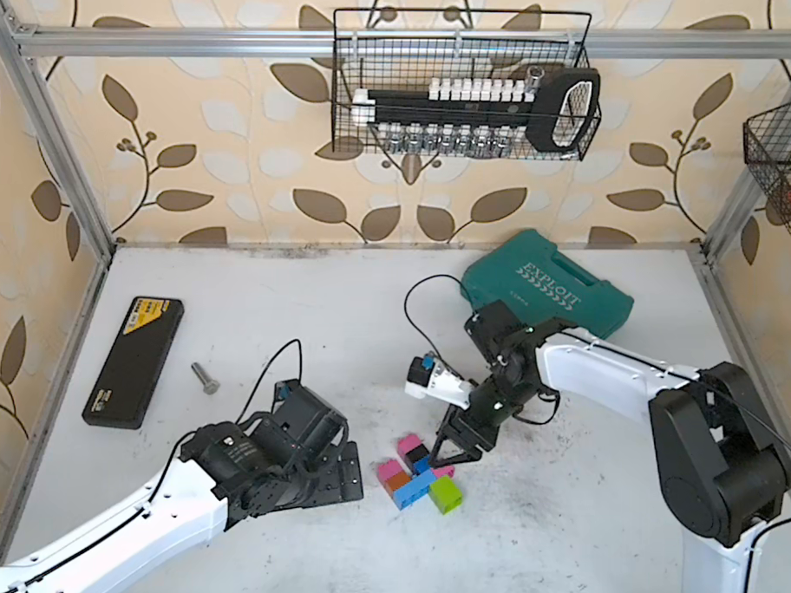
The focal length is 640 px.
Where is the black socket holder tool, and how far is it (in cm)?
(556, 110), 85.3 cm
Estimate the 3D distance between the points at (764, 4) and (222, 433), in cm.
94.0
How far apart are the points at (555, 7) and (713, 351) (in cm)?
61.9
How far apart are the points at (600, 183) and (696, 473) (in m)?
0.735
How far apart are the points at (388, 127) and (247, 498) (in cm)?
53.9
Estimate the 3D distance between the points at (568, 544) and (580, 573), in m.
0.040
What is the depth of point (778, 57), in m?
0.974
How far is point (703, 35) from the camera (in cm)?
91.8
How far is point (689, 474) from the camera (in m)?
0.529
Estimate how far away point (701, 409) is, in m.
0.575
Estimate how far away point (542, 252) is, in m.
1.160
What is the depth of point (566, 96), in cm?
83.7
